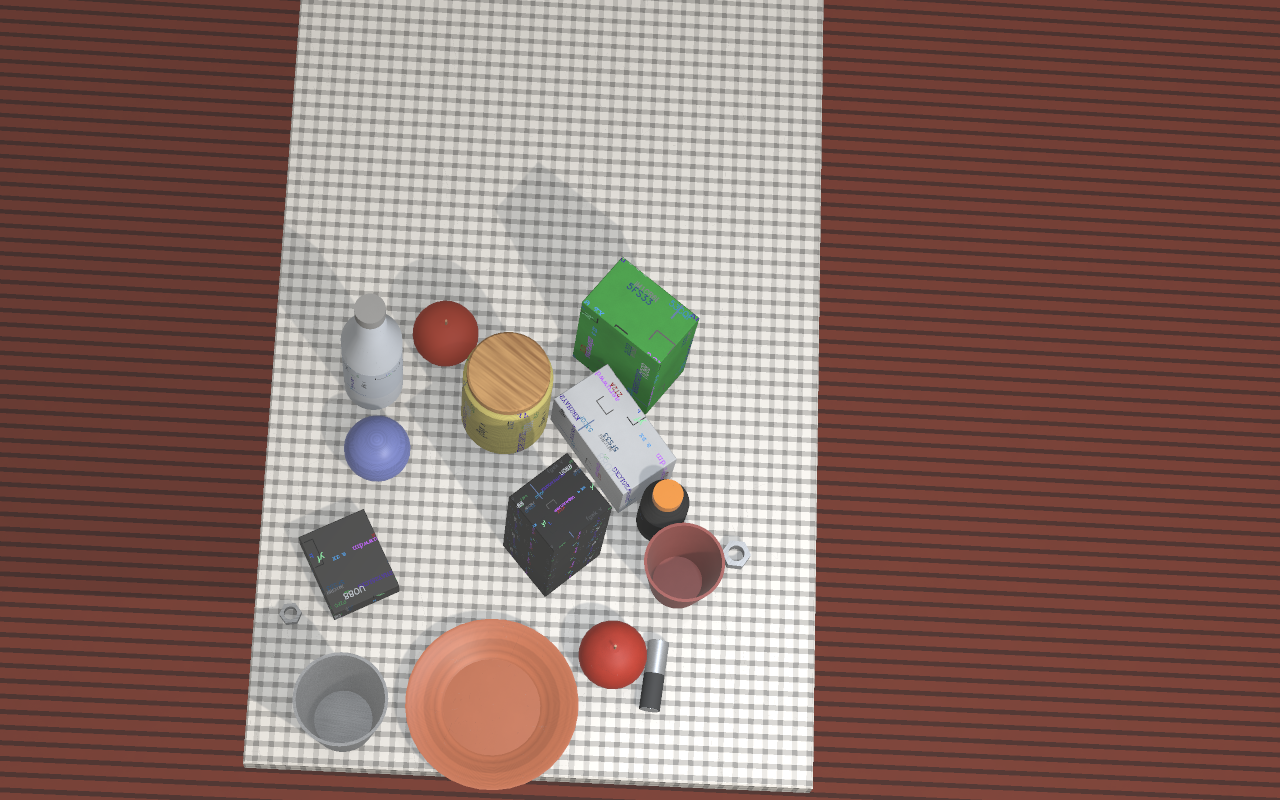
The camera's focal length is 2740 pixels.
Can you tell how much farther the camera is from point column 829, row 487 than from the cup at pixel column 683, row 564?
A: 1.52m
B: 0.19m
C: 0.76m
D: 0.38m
C
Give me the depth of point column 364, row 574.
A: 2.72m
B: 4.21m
A
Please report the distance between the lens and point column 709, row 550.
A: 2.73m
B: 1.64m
A
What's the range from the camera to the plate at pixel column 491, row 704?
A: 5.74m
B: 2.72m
B
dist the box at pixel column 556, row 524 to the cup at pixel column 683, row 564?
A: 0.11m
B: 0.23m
B
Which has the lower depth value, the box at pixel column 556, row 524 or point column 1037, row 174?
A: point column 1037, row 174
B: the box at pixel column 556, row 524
B
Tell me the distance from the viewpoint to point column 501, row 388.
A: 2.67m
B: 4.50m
A
